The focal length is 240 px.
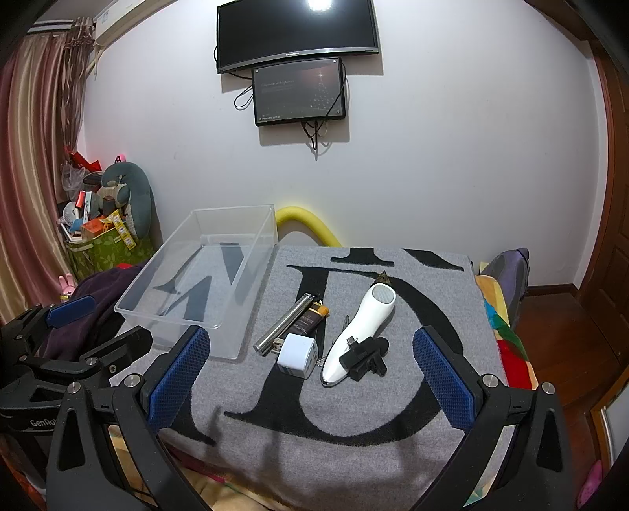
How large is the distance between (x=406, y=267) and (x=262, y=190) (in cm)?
96.3

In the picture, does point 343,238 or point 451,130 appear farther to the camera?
point 343,238

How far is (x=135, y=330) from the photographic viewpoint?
0.383 ft

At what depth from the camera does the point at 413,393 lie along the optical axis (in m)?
0.202

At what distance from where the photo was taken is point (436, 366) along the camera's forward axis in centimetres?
8.1

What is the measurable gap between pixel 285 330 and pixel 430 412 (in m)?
0.189

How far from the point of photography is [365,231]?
1191 millimetres

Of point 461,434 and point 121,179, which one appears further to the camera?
point 121,179

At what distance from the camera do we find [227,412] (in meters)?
0.197

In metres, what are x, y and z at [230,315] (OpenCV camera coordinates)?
(-0.082, 0.056, 0.239)

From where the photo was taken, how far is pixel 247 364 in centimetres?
25.0

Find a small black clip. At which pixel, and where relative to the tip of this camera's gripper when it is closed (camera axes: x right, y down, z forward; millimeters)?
[366, 358], offset (57, 62, 98)

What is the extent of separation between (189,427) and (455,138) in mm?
1300

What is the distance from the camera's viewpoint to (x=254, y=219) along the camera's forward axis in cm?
41.8

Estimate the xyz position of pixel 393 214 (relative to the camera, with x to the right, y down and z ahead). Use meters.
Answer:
(0.412, -0.229, 1.119)

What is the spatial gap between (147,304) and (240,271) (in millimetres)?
167

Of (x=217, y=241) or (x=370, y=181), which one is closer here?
(x=217, y=241)

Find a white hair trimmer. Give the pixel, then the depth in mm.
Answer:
[360,334], 246 mm

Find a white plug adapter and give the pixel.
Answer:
(297, 356)

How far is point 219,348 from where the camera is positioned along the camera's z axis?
240mm

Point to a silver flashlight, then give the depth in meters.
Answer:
(285, 325), 0.285 meters
